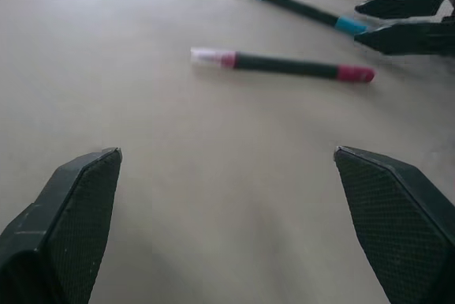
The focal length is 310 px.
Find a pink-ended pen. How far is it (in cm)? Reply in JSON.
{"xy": [222, 58], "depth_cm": 21.0}
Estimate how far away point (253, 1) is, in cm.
29.1
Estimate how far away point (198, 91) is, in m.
0.187
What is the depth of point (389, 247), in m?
0.072
